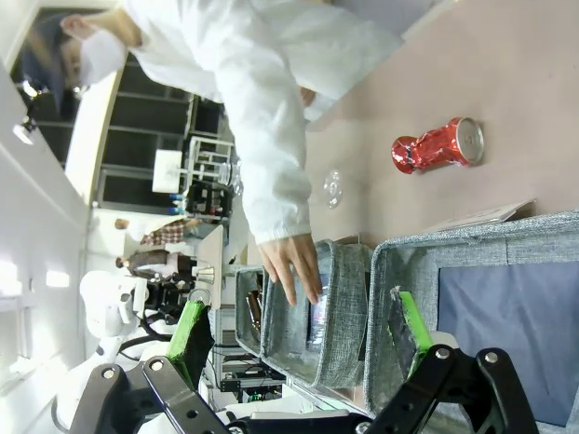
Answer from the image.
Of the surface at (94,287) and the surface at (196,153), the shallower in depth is the surface at (94,287).
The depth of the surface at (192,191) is 5.0 m.
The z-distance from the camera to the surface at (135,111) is 5.2 m.
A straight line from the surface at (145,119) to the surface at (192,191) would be 1.6 m long.
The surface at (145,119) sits 5.2 m from the camera.
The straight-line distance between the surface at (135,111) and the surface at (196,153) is 1.5 m.
